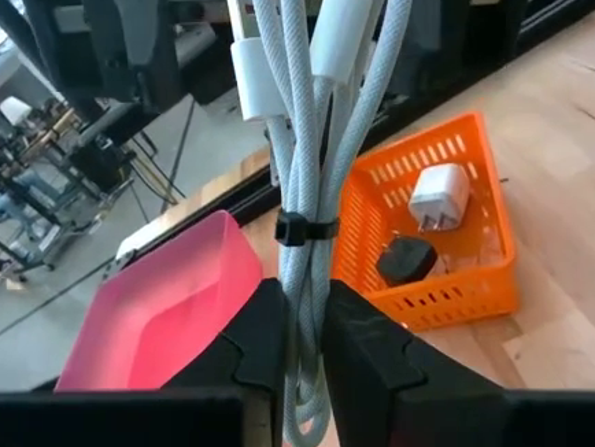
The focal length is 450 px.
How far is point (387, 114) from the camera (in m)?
0.462
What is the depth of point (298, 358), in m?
0.095
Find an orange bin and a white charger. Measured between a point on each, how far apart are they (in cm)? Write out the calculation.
Orange bin: pixel (465, 294), depth ~ 24.5 cm
White charger: pixel (440, 198), depth ~ 30.9 cm
Offset across the image ~ 5.8 cm
Depth offset = 30.9 - 24.5 = 6.4 cm
Total distance = sqrt(offset across the image**2 + depth offset**2) = sqrt(5.8**2 + 6.4**2) = 8.6 cm
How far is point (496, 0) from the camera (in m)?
0.159
